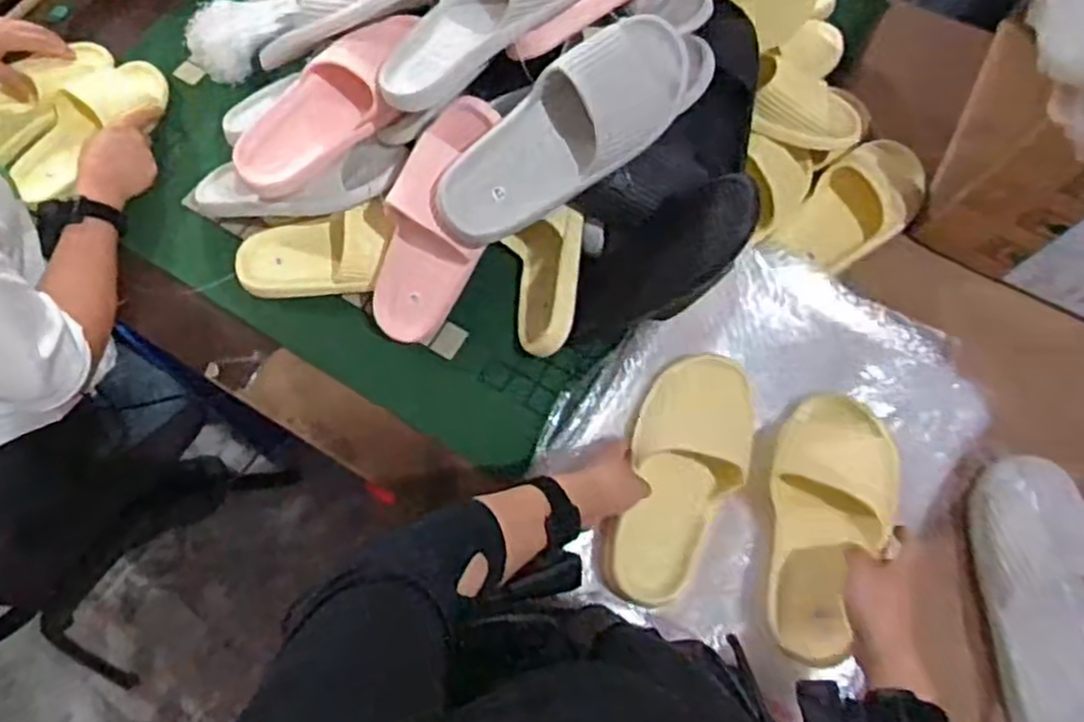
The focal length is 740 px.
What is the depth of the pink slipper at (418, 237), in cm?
76.4
